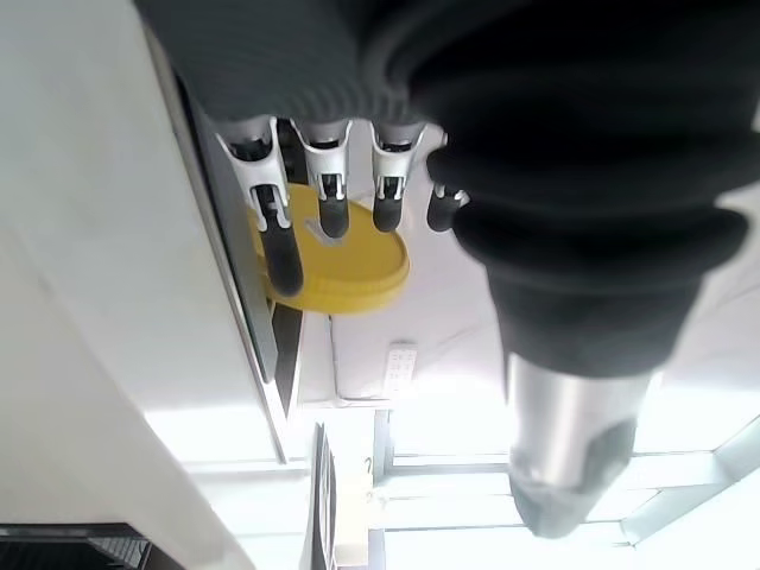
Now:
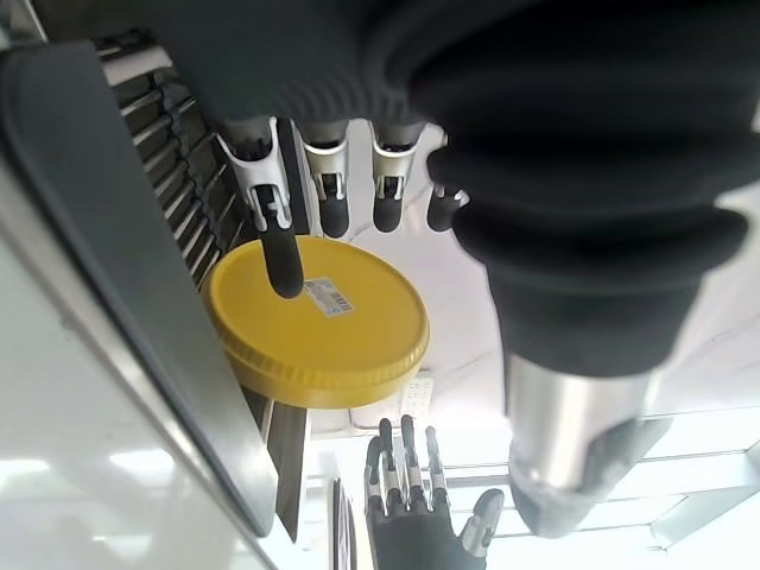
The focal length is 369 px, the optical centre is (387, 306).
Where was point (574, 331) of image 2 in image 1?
on the gripper
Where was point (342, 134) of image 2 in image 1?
on the gripper
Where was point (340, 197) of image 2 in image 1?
on the gripper
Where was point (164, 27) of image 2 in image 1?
on the gripper
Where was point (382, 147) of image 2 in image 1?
on the gripper
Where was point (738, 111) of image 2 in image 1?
on the gripper
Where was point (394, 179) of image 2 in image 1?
on the gripper
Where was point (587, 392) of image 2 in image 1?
on the gripper
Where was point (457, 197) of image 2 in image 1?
on the gripper
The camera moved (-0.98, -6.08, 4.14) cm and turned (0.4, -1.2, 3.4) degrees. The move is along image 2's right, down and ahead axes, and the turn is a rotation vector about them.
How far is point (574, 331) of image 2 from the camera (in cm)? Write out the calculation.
In image 1: it moves with the camera, so can't triangulate
Estimated depth ≈ 6.0 cm
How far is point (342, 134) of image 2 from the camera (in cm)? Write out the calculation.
In image 1: it moves with the camera, so can't triangulate
Estimated depth ≈ 13.5 cm
